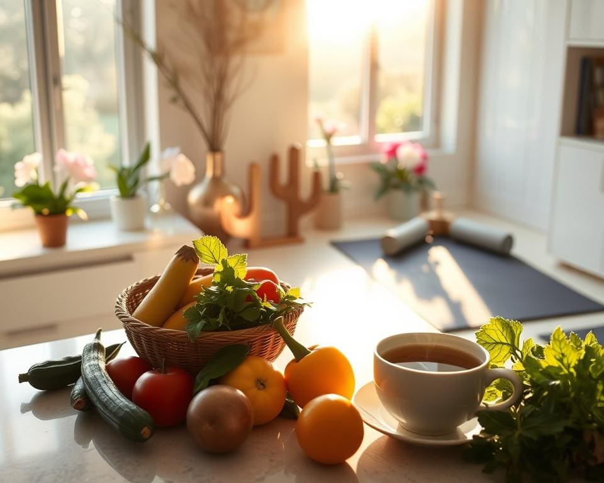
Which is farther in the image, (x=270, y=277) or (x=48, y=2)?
(x=48, y=2)

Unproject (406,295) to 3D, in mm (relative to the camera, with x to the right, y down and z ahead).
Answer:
(359, 186, 2674)

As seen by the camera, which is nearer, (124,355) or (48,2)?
(124,355)

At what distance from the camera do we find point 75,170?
2754 mm

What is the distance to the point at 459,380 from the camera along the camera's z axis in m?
0.93

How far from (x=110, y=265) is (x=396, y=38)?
196cm

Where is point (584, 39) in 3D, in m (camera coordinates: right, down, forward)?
(1.04, -0.74, 2.85)

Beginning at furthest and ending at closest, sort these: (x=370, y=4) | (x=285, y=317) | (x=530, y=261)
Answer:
(x=370, y=4), (x=530, y=261), (x=285, y=317)

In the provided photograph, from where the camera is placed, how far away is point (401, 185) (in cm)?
368

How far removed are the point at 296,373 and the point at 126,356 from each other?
0.26m

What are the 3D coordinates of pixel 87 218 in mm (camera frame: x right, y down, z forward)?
(-870, -93, 3146)

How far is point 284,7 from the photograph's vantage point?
3.26 m

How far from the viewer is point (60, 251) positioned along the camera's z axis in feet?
8.78

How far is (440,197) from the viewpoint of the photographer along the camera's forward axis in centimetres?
338

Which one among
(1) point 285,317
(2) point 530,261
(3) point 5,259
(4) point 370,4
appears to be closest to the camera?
(1) point 285,317

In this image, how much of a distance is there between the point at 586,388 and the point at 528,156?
287 centimetres

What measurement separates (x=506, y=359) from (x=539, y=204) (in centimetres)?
272

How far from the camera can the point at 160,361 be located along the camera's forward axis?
1.07 meters

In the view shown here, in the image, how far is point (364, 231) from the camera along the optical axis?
3539 millimetres

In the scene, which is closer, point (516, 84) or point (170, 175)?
point (170, 175)

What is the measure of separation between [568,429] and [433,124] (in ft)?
10.7

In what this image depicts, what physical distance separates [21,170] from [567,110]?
2.07 meters

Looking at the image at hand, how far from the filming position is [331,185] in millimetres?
3553
